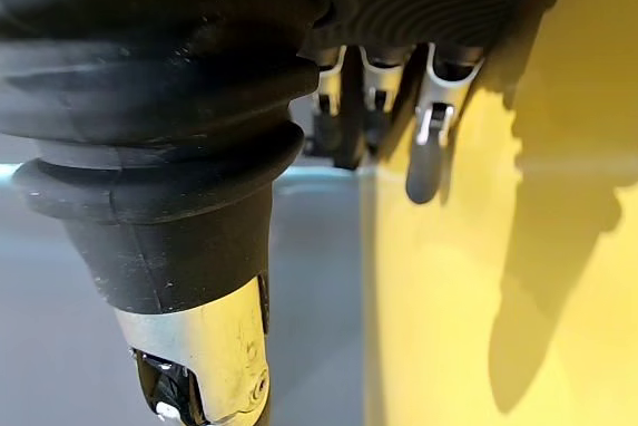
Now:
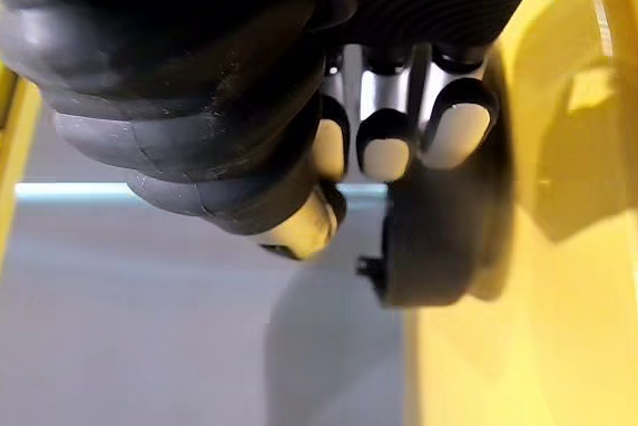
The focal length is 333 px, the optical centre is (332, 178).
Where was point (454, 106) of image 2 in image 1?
moved
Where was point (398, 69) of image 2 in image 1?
moved
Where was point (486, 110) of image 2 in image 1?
moved
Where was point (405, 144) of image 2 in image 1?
moved
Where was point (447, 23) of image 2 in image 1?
on the gripper
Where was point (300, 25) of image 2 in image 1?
on the gripper
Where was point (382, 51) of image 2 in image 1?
on the gripper
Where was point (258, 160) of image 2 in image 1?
on the gripper
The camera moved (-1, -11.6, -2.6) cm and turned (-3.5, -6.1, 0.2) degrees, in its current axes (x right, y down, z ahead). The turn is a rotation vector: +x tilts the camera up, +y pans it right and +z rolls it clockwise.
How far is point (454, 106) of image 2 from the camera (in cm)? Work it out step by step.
Same point in image 1: it moved, so can't triangulate
Depth by eye ≈ 9.9 cm
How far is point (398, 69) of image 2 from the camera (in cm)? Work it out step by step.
Same point in image 1: it moved, so can't triangulate
Depth by eye ≈ 10.5 cm
